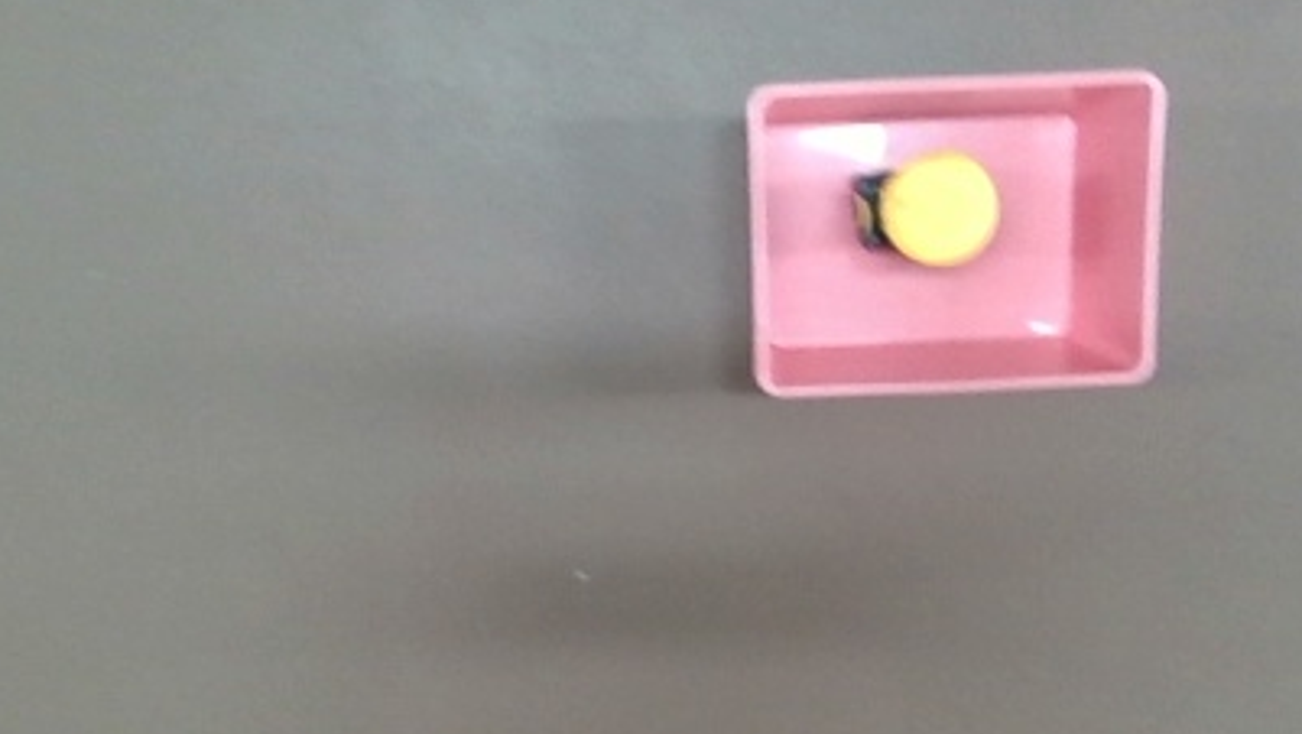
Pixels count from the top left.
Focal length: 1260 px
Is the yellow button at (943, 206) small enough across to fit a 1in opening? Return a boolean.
False
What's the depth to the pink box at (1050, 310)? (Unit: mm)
523mm
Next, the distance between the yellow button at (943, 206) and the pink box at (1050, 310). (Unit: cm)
11.0cm
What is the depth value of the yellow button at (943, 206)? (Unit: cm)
43.8cm
